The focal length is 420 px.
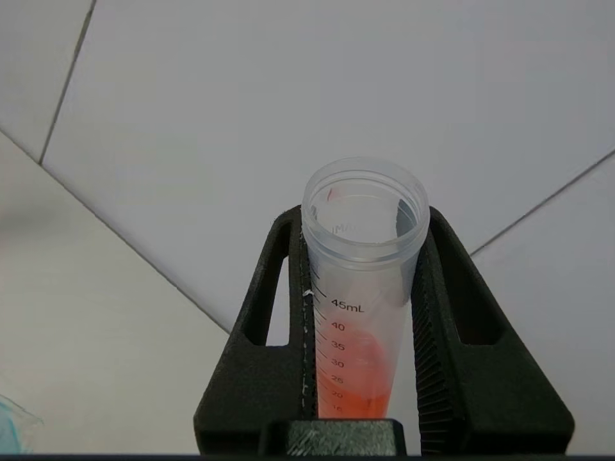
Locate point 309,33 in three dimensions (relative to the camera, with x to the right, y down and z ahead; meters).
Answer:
(0.002, -0.152, 0.324)

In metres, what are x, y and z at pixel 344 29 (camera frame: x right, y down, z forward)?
(0.028, -0.151, 0.313)

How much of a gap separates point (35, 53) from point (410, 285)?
0.469 metres

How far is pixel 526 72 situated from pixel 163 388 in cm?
41.5

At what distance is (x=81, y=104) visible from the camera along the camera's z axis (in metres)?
0.431

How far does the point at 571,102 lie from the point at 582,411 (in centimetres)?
29.8

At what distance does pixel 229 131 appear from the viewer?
387mm

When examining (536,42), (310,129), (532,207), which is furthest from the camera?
(310,129)

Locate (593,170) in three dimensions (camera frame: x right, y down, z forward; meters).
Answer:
(0.209, -0.044, 0.296)

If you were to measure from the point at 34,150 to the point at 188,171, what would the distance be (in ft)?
0.666

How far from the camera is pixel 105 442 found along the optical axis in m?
0.353

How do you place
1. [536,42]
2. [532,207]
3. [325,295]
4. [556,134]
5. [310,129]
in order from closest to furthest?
[325,295] < [536,42] < [556,134] < [532,207] < [310,129]

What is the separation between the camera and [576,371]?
0.373m

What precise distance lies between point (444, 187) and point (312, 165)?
0.380 ft

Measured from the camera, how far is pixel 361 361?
12.6cm

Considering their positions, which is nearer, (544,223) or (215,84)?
(544,223)

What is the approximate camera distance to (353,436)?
0.205ft

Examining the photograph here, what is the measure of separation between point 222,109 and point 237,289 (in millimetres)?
198

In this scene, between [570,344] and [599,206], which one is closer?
[599,206]

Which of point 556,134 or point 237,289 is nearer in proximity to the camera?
point 556,134

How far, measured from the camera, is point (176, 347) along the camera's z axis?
0.445 meters

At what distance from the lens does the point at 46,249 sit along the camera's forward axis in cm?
43.1

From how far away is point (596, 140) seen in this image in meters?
0.287
